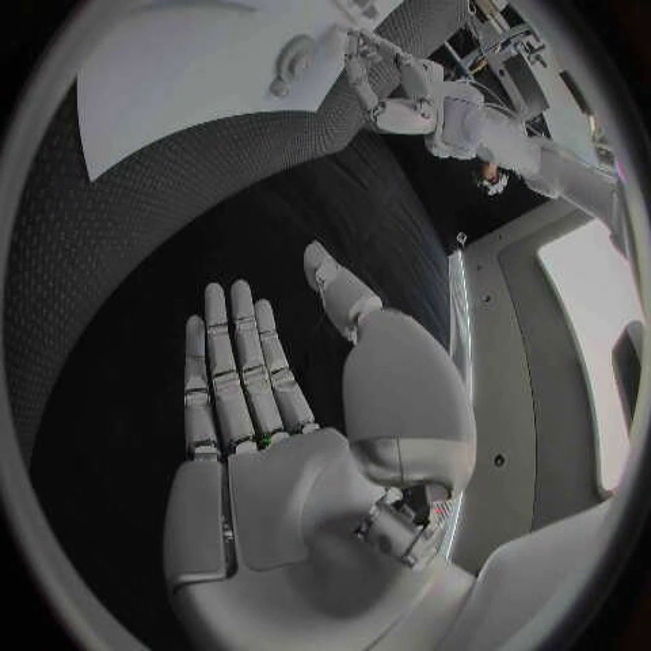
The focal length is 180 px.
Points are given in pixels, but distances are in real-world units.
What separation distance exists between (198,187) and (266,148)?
0.483 ft

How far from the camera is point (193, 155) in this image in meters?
0.154

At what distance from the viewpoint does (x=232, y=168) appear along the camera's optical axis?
24.3 cm

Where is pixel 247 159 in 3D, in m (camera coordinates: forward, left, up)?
(0.256, 0.129, 0.233)

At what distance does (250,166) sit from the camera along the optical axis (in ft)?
0.916

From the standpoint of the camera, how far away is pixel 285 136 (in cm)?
28.7

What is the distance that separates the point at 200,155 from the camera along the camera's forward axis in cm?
16.3

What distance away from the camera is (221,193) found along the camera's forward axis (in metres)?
0.270

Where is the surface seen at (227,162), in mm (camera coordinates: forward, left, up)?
(218, 145, 202)

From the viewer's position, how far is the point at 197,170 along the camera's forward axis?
0.178 meters

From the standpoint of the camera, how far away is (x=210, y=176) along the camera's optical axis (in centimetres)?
21.2

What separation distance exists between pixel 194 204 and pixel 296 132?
0.244 meters

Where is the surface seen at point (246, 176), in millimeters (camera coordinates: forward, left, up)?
(297, 147, 233)

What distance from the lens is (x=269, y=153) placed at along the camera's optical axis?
297mm

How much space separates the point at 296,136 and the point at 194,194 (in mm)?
248
